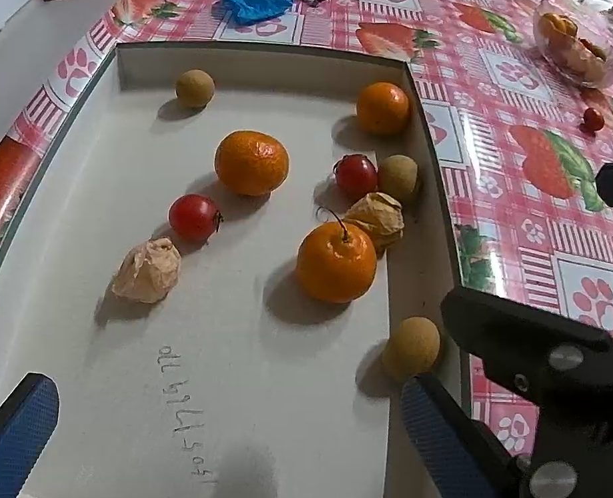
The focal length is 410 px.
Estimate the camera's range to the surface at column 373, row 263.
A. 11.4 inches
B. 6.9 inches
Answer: B. 6.9 inches
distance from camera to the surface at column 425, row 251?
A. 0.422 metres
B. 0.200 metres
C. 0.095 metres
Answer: B. 0.200 metres
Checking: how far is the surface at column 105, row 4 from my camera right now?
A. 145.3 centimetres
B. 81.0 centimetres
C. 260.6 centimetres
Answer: A. 145.3 centimetres
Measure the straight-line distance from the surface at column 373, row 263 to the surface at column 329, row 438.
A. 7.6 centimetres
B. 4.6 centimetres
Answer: A. 7.6 centimetres
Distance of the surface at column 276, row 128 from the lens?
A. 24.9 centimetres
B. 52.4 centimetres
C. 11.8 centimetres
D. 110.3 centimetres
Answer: A. 24.9 centimetres
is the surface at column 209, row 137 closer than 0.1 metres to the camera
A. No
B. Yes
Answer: A. No
